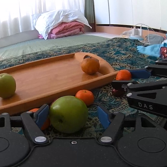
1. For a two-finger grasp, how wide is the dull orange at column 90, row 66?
5.3 cm
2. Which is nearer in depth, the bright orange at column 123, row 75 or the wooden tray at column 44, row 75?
the bright orange
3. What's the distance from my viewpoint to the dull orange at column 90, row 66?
29.8 cm
